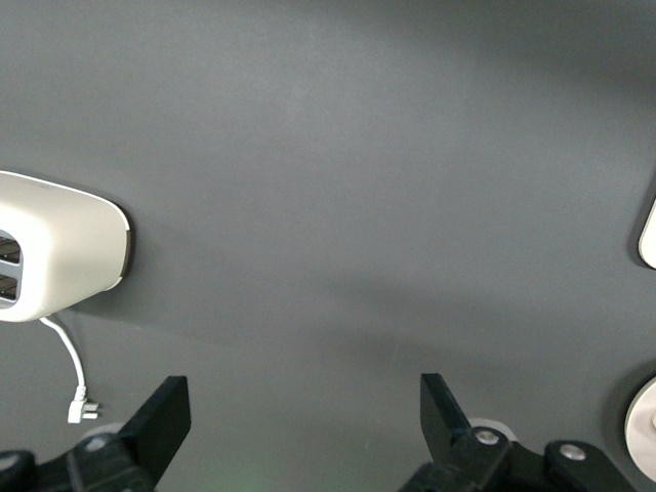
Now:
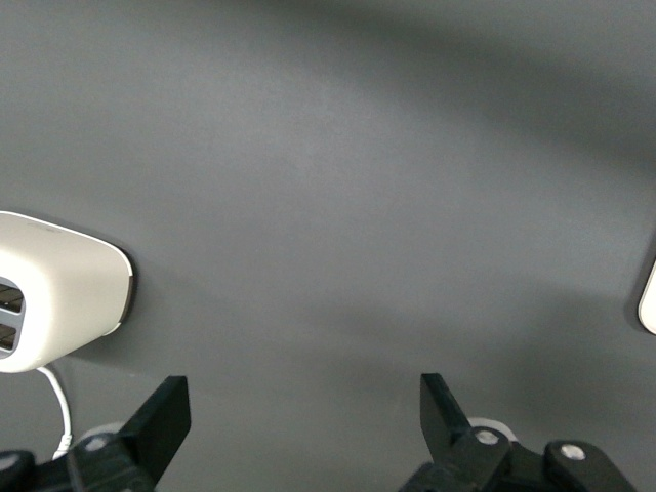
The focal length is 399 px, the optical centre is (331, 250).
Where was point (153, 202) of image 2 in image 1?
[144, 155]
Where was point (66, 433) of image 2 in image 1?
[80, 384]
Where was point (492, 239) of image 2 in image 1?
[488, 178]
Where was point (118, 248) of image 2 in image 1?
[113, 203]
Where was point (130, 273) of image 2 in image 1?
[127, 227]
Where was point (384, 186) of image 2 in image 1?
[376, 127]
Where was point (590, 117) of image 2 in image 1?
[592, 42]
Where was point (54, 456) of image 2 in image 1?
[72, 406]
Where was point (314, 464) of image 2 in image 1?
[317, 408]
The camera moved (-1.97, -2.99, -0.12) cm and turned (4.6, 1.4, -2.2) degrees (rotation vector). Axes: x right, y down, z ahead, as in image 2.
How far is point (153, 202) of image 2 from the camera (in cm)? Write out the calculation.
In image 1: (144, 155)
Lens distortion: small
With the camera's turn undone = (144, 155) rotated by (-4.6, -1.4, 2.2) degrees = (138, 180)
Shift in y = 180 − 202 = -22 px
Pixels from centre = 180 − 250 = -70 px
Depth = (focal length × move down − pixels from centre × move ahead) / shift = (399 × (-2.99) − (-70) × (-0.12)) / (-22) = (-1193.01 − 8.4) / (-22) = -1201.41 / (-22) = 54.6 cm
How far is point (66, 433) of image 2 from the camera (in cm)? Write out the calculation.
In image 1: (80, 384)
Lens distortion: small
With the camera's turn undone = (80, 384) rotated by (-4.6, -1.4, 2.2) degrees = (52, 413)
Shift in y = 413 − 433 = -20 px
Pixels from centre = 413 − 250 = 163 px
Depth = (focal length × move down − pixels from centre × move ahead) / shift = (399 × (-2.99) − 163 × (-0.12)) / (-20) = (-1193.01 − (-19.56)) / (-20) = -1173.45 / (-20) = 58.7 cm
